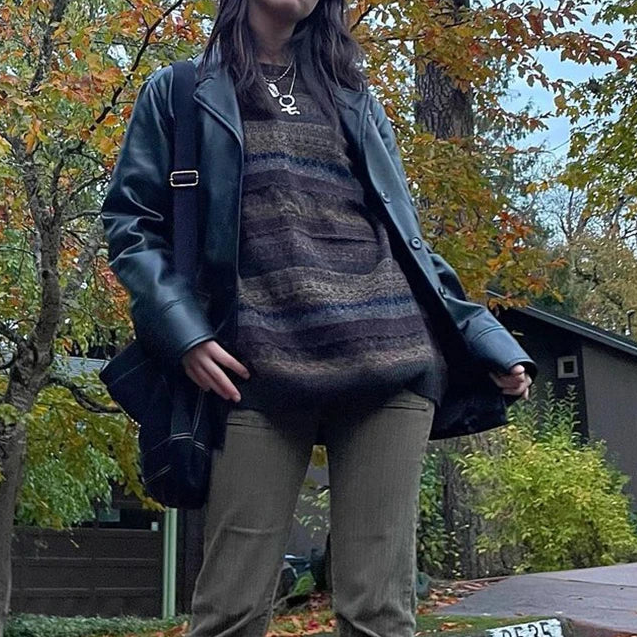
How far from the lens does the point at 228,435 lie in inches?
80.4

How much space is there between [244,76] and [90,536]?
14.7 metres

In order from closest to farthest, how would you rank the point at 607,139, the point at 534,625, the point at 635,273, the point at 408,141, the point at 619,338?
1. the point at 534,625
2. the point at 408,141
3. the point at 607,139
4. the point at 619,338
5. the point at 635,273

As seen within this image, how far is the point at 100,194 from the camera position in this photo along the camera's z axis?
7689 millimetres

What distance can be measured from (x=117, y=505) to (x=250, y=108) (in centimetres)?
1524

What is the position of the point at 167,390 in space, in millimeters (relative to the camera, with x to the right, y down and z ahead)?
(-300, 143, 2107)

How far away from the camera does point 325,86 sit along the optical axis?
2409 millimetres

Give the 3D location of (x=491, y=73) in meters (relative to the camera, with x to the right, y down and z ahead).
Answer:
(1.15, -1.63, 7.09)

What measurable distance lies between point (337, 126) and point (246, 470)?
31.4 inches

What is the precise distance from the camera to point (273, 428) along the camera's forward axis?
81.0 inches

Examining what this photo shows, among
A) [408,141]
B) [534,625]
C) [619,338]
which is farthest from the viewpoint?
[619,338]

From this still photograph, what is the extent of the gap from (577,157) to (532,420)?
12.5ft

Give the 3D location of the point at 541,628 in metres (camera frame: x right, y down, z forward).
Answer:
(1.15, 1.60, 5.54)

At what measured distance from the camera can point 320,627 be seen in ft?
21.7

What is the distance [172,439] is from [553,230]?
26.6m

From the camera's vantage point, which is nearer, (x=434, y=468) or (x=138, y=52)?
(x=138, y=52)

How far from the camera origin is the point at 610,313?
30738 mm

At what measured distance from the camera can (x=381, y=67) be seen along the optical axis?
681 cm

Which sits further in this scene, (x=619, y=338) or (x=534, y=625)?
(x=619, y=338)

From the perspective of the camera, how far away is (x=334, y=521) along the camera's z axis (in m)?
2.10

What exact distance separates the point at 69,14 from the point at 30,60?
47cm

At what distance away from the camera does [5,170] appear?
6816 millimetres

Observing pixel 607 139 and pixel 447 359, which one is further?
pixel 607 139
